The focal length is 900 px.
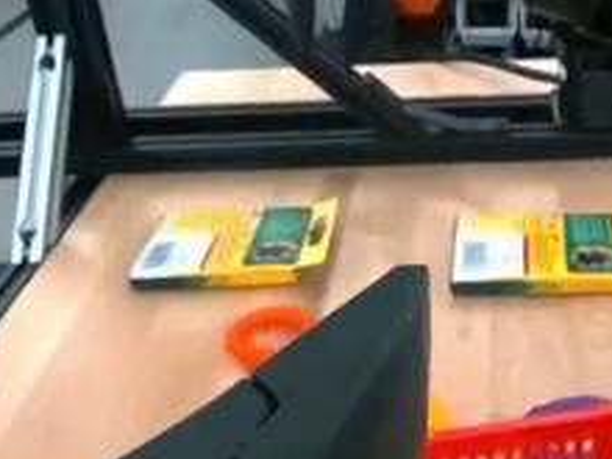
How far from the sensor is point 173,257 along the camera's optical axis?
56.7 cm

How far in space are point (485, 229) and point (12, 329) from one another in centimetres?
27.4

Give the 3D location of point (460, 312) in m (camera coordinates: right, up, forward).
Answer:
(0.086, -0.046, 0.496)

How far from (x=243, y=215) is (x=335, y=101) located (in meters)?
0.146

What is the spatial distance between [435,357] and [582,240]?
0.406 feet

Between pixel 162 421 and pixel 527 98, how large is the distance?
36.2cm

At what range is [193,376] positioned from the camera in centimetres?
48.8

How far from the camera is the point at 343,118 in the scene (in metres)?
0.677

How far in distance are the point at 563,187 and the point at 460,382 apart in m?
0.198

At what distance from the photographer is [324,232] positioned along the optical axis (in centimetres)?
56.7

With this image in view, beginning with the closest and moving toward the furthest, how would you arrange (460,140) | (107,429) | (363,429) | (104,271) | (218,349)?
(363,429), (107,429), (218,349), (104,271), (460,140)

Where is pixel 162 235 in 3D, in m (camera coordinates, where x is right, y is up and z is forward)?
(-0.086, -0.002, 0.592)

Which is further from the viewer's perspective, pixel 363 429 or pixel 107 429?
pixel 107 429

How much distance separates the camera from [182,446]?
0.219 ft

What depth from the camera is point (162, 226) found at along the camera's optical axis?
1.980 feet

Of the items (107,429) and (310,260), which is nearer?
(107,429)

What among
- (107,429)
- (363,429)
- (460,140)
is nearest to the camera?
(363,429)

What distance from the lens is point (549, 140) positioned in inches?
24.29

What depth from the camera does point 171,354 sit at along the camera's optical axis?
0.506m

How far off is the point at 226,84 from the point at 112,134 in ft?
0.469

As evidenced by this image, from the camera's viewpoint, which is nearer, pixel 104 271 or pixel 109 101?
pixel 104 271

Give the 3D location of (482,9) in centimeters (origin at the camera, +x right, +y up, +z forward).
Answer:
(45.2, 56.4, 224.0)

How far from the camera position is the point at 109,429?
1.524ft
